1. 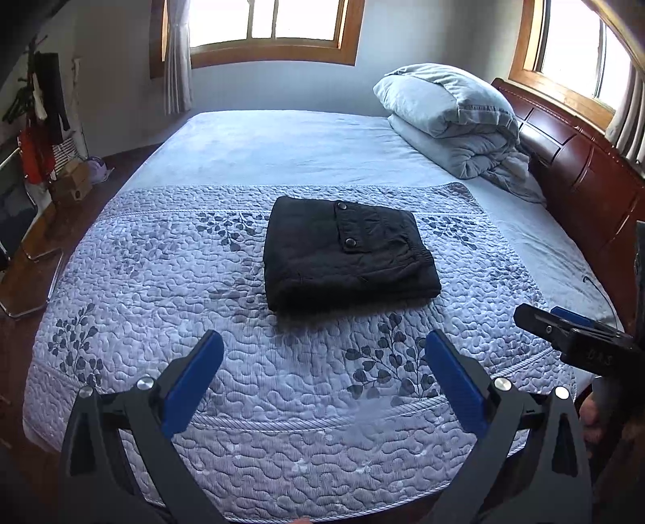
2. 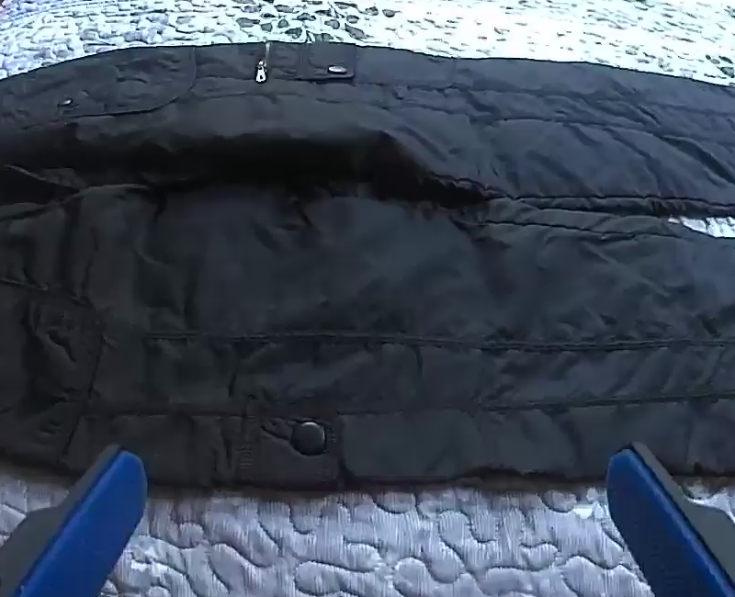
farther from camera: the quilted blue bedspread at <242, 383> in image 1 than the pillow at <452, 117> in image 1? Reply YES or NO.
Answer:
NO
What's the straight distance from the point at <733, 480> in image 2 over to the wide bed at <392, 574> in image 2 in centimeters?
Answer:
24.8
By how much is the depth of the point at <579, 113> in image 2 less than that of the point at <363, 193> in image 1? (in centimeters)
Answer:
24.3
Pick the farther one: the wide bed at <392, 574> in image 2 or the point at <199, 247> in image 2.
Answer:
point at <199, 247> in image 2
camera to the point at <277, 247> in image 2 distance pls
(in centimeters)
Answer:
38.9
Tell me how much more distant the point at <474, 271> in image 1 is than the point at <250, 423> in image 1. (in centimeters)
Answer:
23.8
